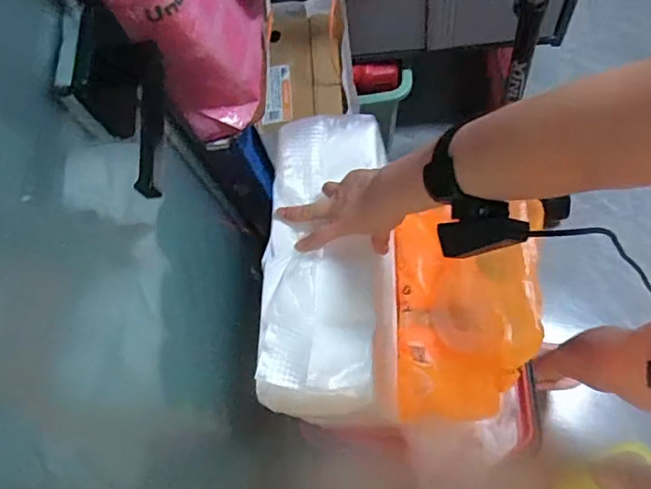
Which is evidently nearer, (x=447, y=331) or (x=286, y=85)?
(x=447, y=331)

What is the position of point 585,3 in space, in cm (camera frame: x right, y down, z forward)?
(76.3, -70.9, 159.7)

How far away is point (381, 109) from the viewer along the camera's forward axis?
3.823ft

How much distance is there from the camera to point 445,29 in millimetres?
1076

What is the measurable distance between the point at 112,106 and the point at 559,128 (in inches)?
12.99

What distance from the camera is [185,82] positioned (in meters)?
0.677

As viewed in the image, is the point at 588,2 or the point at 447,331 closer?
the point at 447,331

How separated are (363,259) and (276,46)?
1.483ft

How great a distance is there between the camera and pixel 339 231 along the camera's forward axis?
1.909ft

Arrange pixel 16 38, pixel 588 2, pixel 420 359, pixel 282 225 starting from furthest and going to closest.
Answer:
pixel 588 2
pixel 420 359
pixel 282 225
pixel 16 38

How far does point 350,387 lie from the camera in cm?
55.2

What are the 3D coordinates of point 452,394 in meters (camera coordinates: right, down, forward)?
(0.166, 0.195, 0.708)

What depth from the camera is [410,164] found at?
1.614 ft

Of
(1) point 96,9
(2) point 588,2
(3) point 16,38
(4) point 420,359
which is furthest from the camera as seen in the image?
(2) point 588,2

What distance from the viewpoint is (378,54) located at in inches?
44.10

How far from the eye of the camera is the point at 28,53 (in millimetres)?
537

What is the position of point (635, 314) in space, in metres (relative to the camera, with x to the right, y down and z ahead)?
(0.692, 0.155, 1.213)

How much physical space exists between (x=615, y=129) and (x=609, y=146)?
10 mm

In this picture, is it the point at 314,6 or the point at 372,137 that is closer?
the point at 372,137

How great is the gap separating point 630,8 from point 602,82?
1.593 metres

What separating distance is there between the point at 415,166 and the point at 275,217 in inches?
8.75

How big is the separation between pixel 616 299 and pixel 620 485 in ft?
1.287

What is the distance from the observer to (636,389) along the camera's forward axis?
692 mm
